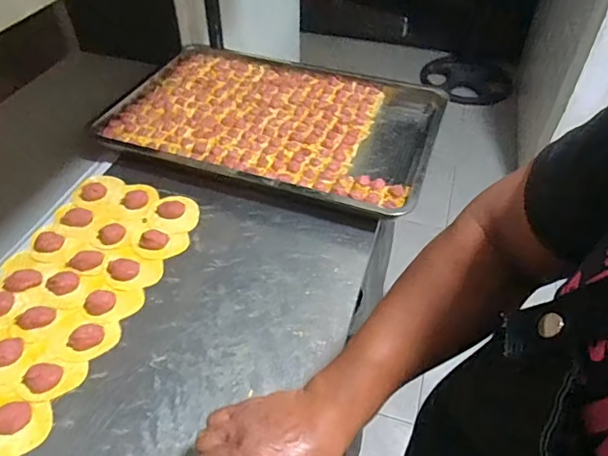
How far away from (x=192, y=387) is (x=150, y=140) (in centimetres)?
46.1

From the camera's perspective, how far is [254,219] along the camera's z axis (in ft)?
2.48

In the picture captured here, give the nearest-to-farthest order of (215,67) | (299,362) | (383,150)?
(299,362) → (383,150) → (215,67)

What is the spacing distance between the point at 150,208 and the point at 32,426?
35.1 centimetres

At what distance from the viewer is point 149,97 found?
0.94m

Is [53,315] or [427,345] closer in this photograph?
[427,345]

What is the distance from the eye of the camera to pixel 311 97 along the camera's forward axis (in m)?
0.95

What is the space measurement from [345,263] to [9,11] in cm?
57.0

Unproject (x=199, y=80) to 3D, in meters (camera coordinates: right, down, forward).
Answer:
(-0.213, -0.300, 0.987)

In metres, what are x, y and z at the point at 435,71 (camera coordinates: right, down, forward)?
(0.710, -0.847, 2.623)

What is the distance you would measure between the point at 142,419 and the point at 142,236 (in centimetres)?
26.5

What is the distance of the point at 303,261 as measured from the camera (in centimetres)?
70.6

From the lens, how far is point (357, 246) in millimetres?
736

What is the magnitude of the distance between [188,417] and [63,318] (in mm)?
222

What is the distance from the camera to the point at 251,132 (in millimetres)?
868

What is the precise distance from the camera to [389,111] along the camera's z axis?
96.1cm

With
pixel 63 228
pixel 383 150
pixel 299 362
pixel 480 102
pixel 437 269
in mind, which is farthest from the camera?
pixel 480 102

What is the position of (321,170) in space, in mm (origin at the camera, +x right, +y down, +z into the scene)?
(29, -94, 794)

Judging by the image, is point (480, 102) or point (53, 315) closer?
point (53, 315)

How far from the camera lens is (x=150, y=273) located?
0.68 metres

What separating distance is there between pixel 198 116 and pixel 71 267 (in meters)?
0.37

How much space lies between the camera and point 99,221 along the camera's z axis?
738 mm

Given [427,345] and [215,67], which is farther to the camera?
[215,67]
